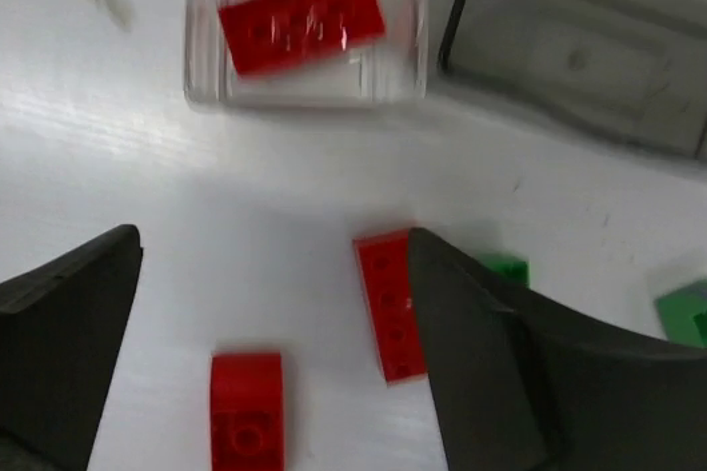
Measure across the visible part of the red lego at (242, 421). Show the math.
Physical size ≈ 3.2 cm
Edge pixels: (210, 421), (284, 421)
Size in the image = 284 - 210 = 74 px
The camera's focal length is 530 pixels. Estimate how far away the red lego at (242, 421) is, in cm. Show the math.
Distance from the camera = focal length · physical size / size in the image = 530 · 3.2 / 74 = 22.9 cm
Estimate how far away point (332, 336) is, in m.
0.243
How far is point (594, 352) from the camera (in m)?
0.061
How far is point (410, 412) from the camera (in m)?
0.247
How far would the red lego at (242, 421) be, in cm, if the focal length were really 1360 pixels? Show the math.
Distance from the camera = focal length · physical size / size in the image = 1360 · 3.2 / 74 = 58.8 cm
